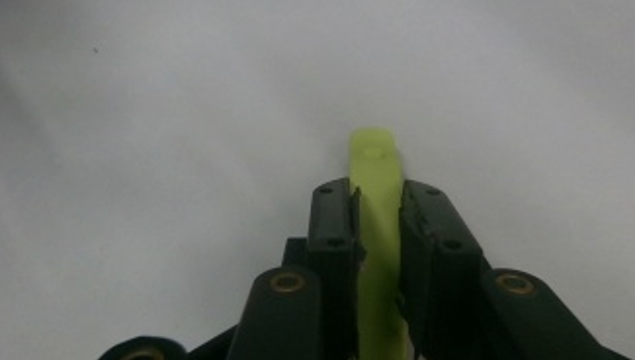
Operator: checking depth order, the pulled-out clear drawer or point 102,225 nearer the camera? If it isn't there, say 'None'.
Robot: None
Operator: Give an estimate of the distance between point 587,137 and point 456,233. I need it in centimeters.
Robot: 8.8
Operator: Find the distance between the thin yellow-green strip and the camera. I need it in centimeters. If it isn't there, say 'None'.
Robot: 9.0
